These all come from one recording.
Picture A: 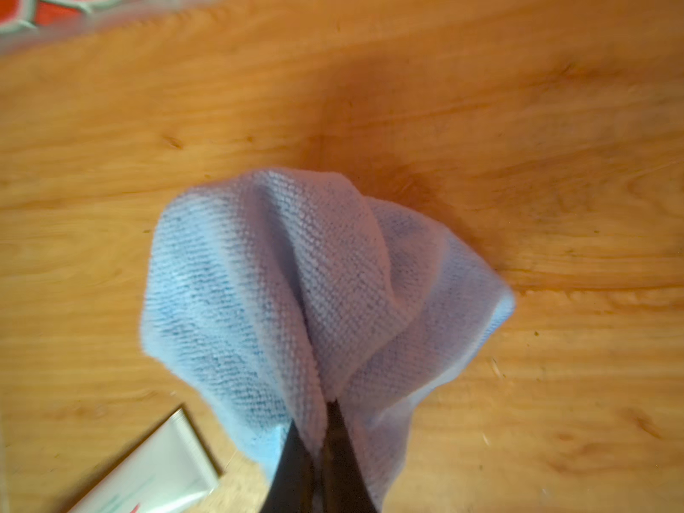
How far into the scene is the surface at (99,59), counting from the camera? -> About 0.199 m from the camera.
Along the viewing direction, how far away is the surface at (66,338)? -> 0.194 m from the camera.
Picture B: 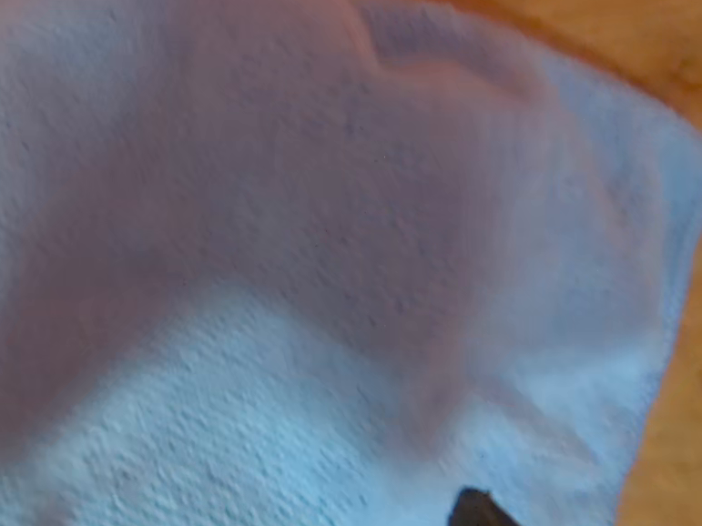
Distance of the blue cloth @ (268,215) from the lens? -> Its depth is about 0.121 m.
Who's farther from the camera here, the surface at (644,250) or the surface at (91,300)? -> The surface at (644,250) lies farther out.
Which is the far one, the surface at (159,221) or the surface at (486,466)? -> The surface at (486,466) is further away.
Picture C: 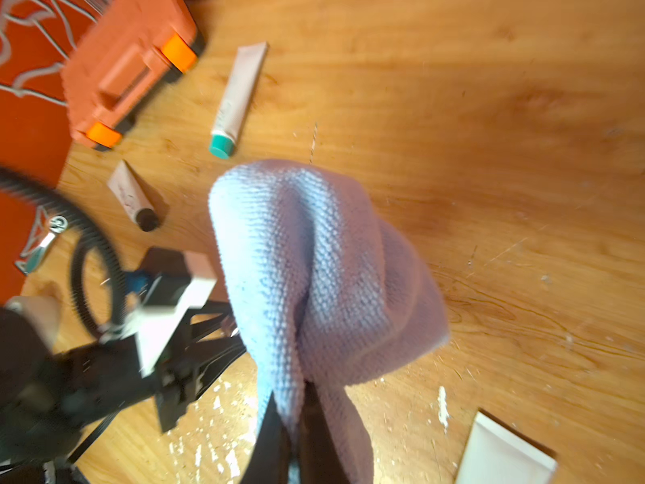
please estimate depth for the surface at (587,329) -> Somewhere near 0.224 m.
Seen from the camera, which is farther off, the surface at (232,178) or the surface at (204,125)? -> It's the surface at (204,125).
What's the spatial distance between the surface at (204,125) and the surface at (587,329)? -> About 0.463 m, straight-line.
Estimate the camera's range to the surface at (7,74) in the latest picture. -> Somewhere near 0.427 m.
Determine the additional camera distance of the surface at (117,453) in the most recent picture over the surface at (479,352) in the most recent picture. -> Just about 0.100 m.
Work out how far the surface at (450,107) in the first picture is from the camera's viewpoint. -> 0.171 m, roughly.
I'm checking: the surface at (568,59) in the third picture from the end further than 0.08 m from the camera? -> Yep
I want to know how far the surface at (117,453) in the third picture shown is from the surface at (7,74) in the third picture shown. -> roughly 0.631 m
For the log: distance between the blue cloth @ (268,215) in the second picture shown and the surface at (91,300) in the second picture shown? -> Straight line: 0.038 m.
